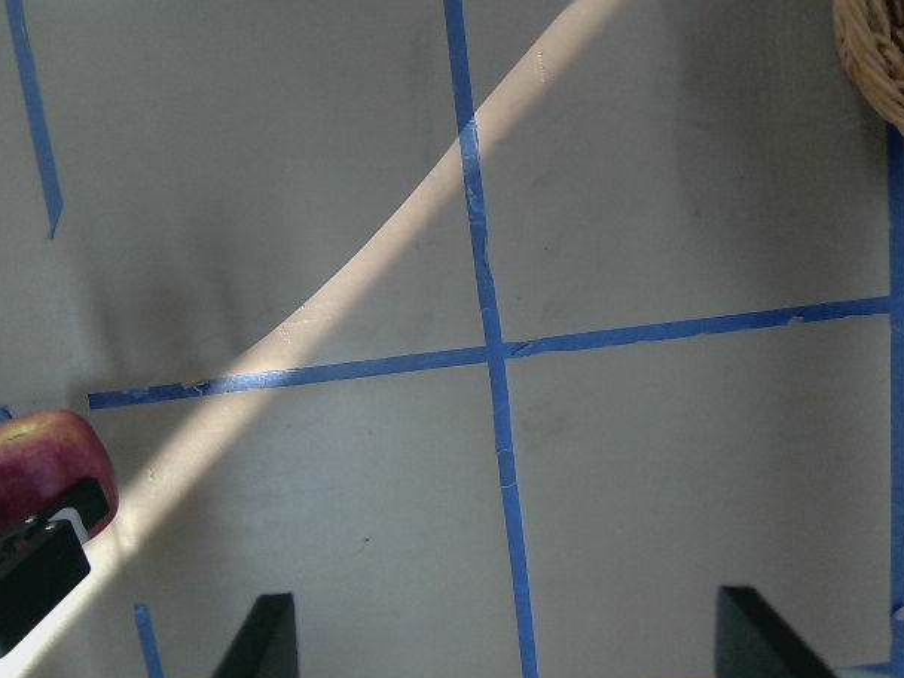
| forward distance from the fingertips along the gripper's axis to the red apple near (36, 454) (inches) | 7.5 |
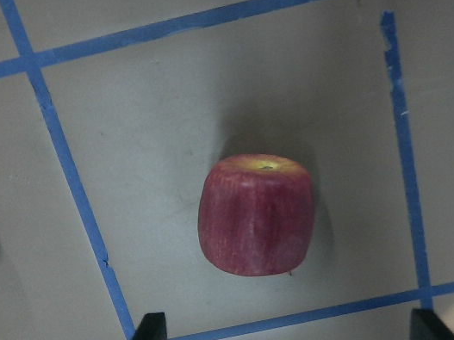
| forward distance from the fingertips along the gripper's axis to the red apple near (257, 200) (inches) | 2.8 |
